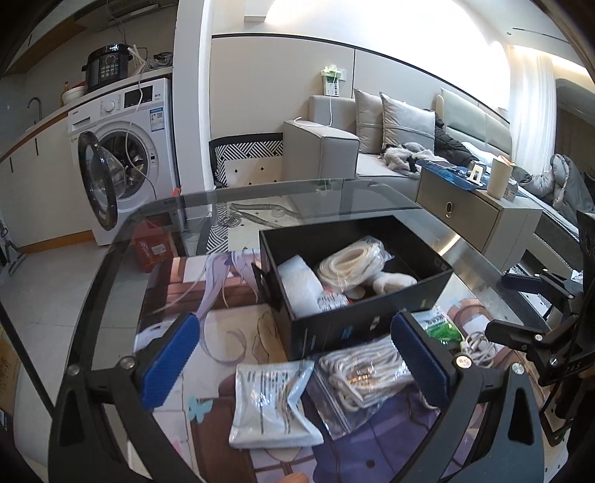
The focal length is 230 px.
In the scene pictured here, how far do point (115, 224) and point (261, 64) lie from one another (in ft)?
4.39

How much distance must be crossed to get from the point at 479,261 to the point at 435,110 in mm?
2056

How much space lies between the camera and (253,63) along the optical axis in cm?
115.8

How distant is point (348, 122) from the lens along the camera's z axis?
1.44m

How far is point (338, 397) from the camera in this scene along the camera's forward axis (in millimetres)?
156

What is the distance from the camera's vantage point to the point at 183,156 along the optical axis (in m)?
0.96

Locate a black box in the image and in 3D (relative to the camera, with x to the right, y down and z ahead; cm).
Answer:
[372, 316], at (6.5, 5.9, 18.1)

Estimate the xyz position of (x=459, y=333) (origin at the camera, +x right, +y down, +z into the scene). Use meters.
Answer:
(0.181, 0.096, 0.192)

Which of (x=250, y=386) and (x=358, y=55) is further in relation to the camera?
(x=358, y=55)

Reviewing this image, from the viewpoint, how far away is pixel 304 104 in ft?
4.66

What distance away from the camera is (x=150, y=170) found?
906 millimetres

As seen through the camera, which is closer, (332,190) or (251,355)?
(251,355)

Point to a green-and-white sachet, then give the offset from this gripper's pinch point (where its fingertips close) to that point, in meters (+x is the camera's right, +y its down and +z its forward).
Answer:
(439, 327), offset (0.155, 0.052, 0.069)

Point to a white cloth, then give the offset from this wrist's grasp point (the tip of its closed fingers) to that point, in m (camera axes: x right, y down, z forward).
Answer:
[298,282], offset (0.002, -0.001, 0.079)

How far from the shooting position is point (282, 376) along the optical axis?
0.17 metres

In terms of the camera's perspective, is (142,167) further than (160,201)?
Yes

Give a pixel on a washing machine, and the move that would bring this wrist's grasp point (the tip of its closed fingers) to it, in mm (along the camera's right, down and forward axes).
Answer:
(122, 156), offset (-853, -479, 685)

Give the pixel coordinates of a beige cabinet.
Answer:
(476,212)

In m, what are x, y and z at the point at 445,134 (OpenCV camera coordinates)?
(1.232, -0.929, 1.414)

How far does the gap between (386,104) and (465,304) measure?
141.3 centimetres

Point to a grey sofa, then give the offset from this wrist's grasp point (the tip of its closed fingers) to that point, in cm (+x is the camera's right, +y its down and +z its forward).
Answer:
(335, 149), offset (16.6, -45.0, 76.7)

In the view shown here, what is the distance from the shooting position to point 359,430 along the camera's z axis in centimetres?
13.7

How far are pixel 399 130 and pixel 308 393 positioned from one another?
1.50 metres
